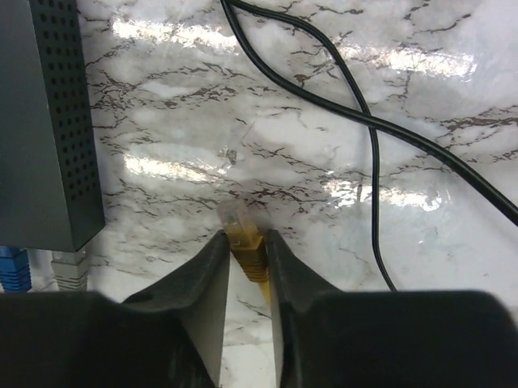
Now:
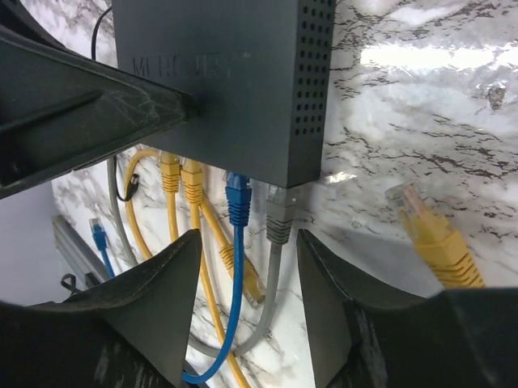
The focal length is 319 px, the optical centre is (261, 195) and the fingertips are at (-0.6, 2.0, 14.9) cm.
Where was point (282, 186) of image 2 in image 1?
[68, 251]
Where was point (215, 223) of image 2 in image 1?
out of view
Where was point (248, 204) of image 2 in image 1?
[26, 266]
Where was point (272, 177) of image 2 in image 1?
[54, 244]
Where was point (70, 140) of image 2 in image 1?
out of view
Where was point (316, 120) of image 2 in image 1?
[89, 177]
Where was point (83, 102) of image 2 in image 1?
out of view
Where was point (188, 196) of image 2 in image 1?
out of view
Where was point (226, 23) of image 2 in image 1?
out of view
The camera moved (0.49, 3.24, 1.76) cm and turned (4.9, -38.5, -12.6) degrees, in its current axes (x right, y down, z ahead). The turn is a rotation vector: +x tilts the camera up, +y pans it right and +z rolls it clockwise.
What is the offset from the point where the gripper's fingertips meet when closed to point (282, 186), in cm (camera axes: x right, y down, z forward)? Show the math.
Match in image 1: (68, 251)
Lens distortion: small
Corrected for the turn = (68, 251) rotated by (-4.9, 38.5, 12.6) degrees = (291, 254)
Shift in y = 254 - 186 = 68 px
Pixels from centre = 254 - 195 = 59 px
Depth = (focal length · move down - pixels from centre · move ahead) / shift = (319 · 3.24 - 59 · 1.76) / 68 = (1033.56 - 103.84) / 68 = 929.72 / 68 = 13.7 cm
Right of the camera = (x - centre x) · depth / focal length = (282 - 261) · 13.7 / 319 = 0.9 cm
Down from the camera = (y - centre y) · depth / focal length = (186 - 195) · 13.7 / 319 = -0.4 cm
Offset = (right, down, depth) - fingertips = (0.9, -0.4, 13.7) - (-0.6, 2.0, 14.9) = (1.5, -2.4, -1.2) cm
Is that point where the fingertips would close? no
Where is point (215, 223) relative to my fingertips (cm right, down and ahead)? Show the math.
Match in image 1: out of view, so can't triangulate
Depth ≈ 21.2 cm
Right of the camera = (x - centre x) · depth / focal length = (215 - 261) · 21.2 / 319 = -3.1 cm
Down from the camera = (y - centre y) · depth / focal length = (223 - 195) · 21.2 / 319 = 1.9 cm
Offset = (right, down, depth) - fingertips = (-3.1, 1.9, 21.2) - (-0.6, 2.0, 14.9) = (-2.5, -0.1, 6.3) cm
Is that point where the fingertips would close? no
